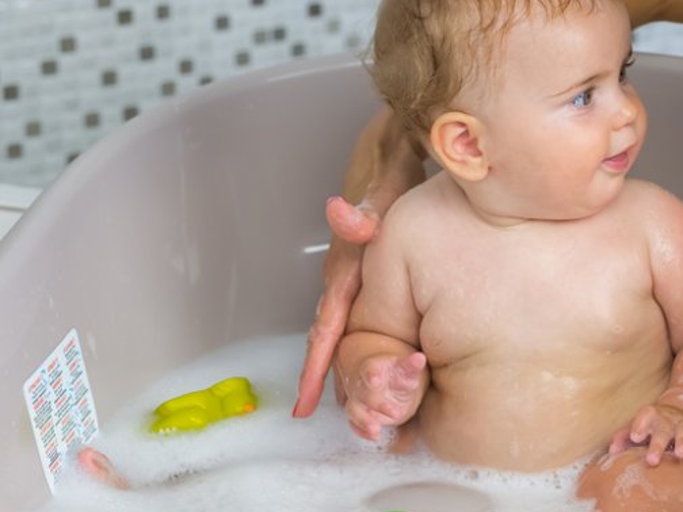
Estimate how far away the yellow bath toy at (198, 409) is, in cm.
178.5
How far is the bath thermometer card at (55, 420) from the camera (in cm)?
167.6
